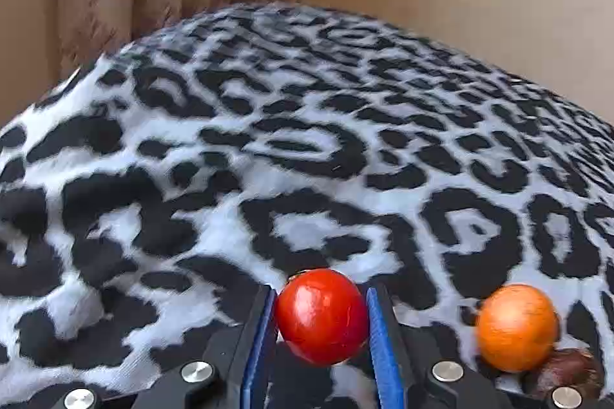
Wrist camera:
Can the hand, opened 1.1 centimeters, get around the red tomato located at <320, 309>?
No
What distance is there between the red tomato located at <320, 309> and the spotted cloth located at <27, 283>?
12.2 centimeters
